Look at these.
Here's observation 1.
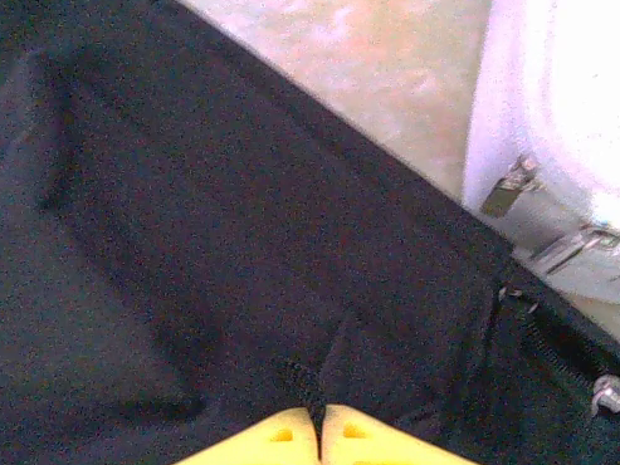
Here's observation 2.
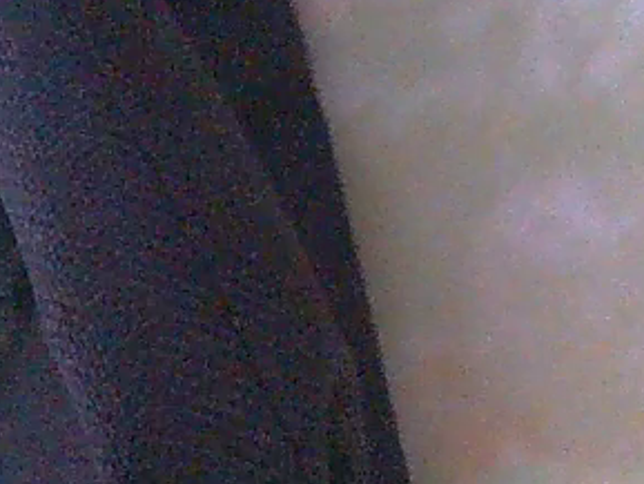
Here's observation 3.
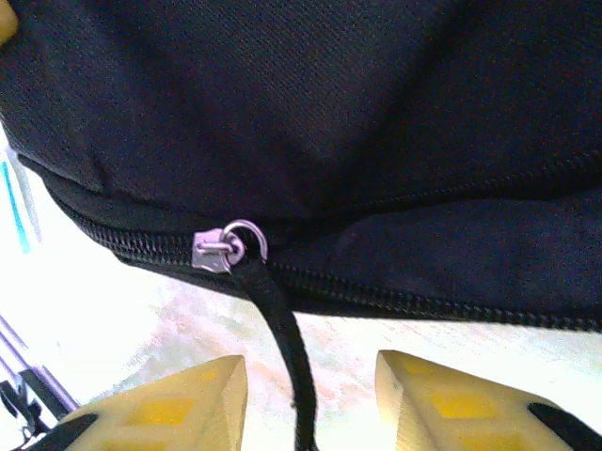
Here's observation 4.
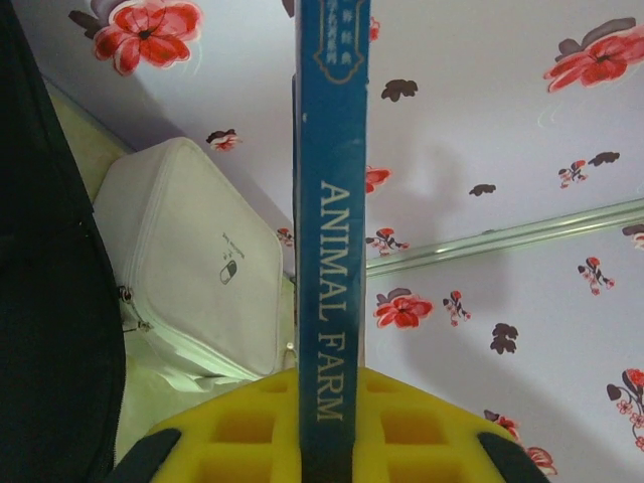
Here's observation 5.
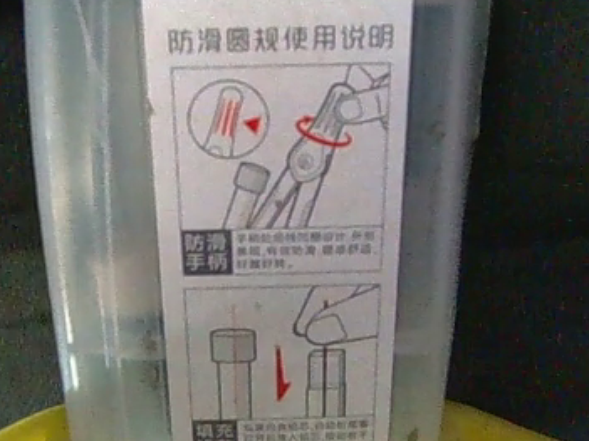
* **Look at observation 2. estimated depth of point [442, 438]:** 13.1 cm
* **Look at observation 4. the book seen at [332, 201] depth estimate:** 5.6 cm
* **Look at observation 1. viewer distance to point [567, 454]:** 18.0 cm
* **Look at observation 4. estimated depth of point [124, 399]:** 39.6 cm
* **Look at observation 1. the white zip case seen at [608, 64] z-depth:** 17.1 cm
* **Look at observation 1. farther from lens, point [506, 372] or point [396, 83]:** point [396, 83]
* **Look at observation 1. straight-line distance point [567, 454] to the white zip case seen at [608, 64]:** 14.2 cm
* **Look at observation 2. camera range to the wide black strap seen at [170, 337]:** 7.6 cm
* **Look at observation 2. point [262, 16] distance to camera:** 14.6 cm
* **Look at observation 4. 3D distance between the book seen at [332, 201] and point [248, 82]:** 42.8 cm
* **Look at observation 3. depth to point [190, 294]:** 21.6 cm
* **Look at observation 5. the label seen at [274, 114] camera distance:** 6.5 cm
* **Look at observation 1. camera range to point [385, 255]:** 20.0 cm
